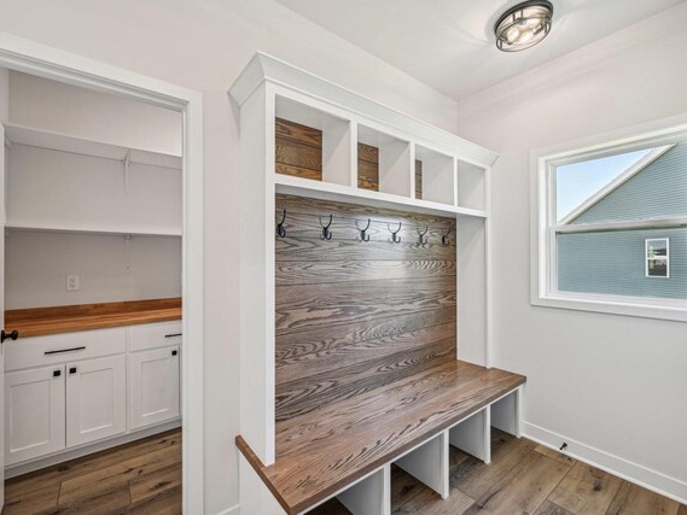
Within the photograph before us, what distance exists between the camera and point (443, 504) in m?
1.70

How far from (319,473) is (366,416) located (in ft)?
1.64

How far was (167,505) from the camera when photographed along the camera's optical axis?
1730mm

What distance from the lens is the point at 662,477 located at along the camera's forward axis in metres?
1.78

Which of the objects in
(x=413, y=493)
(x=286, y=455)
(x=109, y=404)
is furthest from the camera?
(x=109, y=404)

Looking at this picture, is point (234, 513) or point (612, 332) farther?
point (612, 332)

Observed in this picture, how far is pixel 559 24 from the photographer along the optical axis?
1.84 metres

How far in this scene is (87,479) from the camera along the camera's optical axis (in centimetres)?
192

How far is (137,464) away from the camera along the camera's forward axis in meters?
2.06

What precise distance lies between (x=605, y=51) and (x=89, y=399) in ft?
12.8

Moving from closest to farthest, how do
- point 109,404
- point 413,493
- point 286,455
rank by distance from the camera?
point 286,455
point 413,493
point 109,404

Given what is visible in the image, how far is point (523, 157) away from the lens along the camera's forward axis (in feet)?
7.60

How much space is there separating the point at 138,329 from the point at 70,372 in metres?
0.43

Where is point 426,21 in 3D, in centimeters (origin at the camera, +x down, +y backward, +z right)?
(-133, -182, 47)

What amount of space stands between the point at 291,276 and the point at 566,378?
1913 mm

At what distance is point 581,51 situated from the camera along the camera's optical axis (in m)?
2.04

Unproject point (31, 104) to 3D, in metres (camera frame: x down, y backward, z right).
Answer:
(-1.08, -2.21, -2.20)

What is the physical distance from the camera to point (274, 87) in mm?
1340

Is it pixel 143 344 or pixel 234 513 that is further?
pixel 143 344

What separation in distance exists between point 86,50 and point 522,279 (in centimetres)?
269

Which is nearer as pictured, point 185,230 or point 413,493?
point 185,230

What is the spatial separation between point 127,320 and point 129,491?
105 cm

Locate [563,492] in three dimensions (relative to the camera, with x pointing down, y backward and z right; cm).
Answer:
(129, -179, 120)
